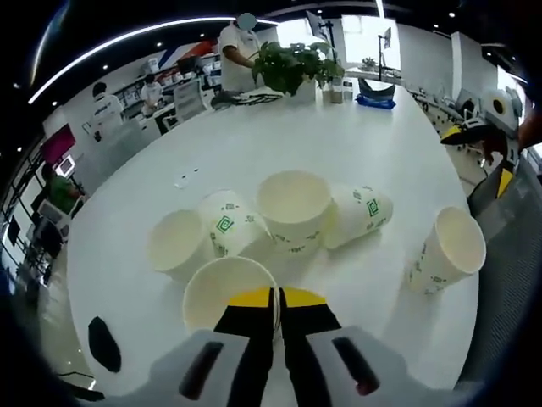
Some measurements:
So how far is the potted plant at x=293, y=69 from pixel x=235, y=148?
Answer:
Roughly 40.4 cm.
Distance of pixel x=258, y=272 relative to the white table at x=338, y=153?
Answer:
roughly 32.1 cm
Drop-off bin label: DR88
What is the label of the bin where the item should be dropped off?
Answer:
The drop-off bin label is DR88.
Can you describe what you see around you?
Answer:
I'm over a white table with several white paper cups with green markings on it, and my gripper has yellow-and-black fingertips. A leafy green plant sits at the far side of the table, along with a blue object. Behind it is a busy indoor room with people, desks and long ceiling lights.
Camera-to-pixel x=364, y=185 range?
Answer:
Roughly 27.8 cm.
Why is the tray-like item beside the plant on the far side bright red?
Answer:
It isn't red; the item beside the plant is blue.
